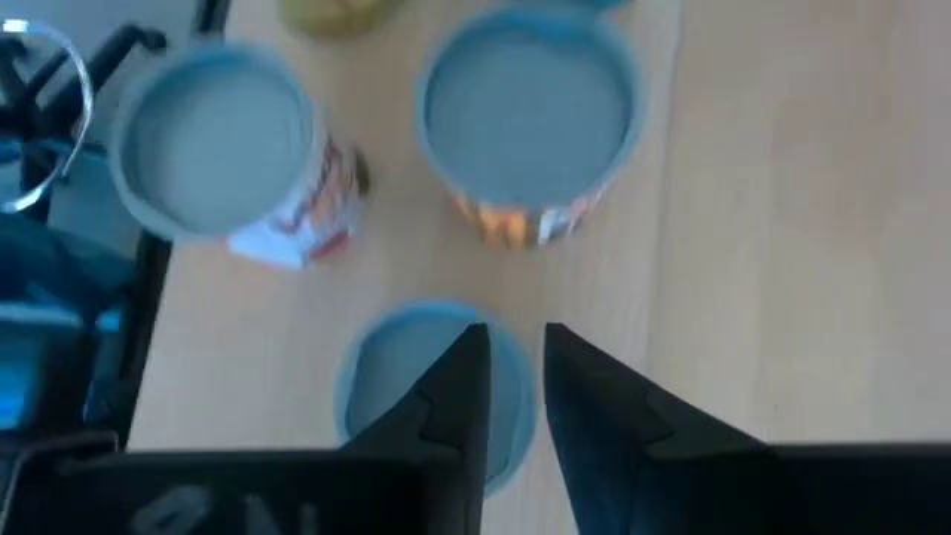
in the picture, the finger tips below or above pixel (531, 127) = below
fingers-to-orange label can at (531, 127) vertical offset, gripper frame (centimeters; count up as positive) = +4.4
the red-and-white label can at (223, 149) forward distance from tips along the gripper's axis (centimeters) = 5.9
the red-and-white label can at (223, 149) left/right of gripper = left
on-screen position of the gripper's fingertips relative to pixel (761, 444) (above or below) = above
